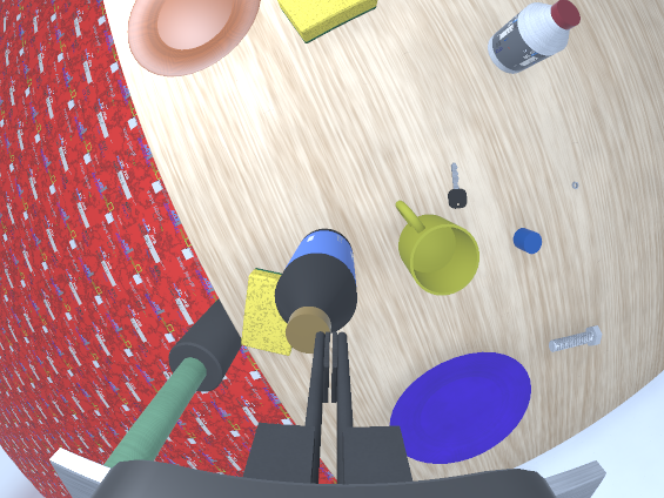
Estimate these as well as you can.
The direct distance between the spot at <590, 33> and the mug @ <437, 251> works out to 432 mm.
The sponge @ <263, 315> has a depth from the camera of 409 mm.
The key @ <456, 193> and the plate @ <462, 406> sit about 335 mm from each other.
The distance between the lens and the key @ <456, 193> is 390 mm.
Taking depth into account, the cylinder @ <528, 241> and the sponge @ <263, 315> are 350 mm apart.
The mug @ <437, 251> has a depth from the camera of 408 mm.
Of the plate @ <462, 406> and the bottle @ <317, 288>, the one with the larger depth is the plate.
